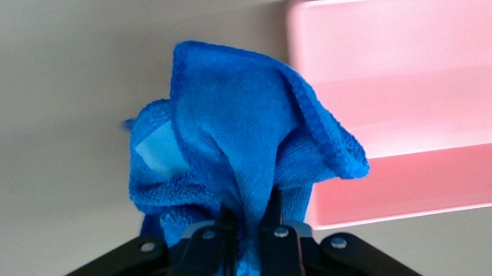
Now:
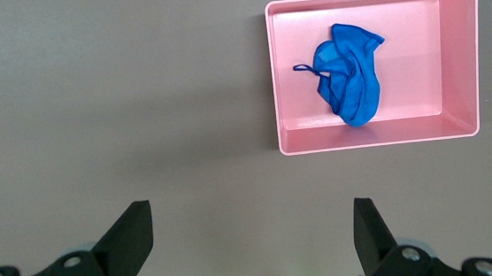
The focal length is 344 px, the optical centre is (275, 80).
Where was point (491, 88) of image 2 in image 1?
out of view
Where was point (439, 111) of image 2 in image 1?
out of view
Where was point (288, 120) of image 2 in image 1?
hidden
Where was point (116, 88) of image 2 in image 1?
[41, 122]
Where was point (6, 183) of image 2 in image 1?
out of view
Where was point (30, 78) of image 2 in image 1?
out of view
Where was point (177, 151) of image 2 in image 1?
hidden
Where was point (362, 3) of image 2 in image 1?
out of view
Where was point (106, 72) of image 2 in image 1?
[20, 99]
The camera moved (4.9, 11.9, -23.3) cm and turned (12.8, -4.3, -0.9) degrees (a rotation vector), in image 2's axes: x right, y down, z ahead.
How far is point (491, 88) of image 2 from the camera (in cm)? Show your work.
Match in image 1: out of view, so can't triangulate
Estimated depth ≈ 63.2 cm
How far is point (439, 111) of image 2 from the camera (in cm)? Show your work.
Match in image 1: out of view, so can't triangulate
Estimated depth ≈ 63.7 cm
